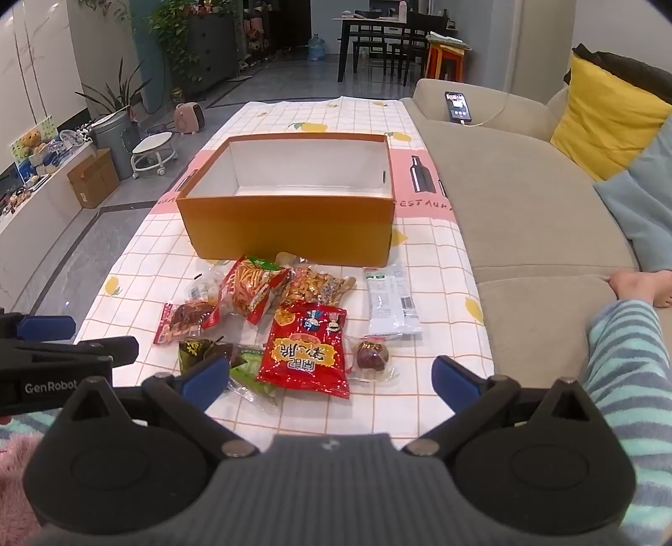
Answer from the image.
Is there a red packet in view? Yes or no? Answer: yes
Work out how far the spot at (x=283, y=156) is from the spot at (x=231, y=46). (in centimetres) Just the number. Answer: 376.2
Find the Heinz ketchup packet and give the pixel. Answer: Heinz ketchup packet not found
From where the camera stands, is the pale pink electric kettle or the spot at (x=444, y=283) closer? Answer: not visible
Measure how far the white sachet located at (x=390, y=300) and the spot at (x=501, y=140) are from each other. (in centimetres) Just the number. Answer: 76.1
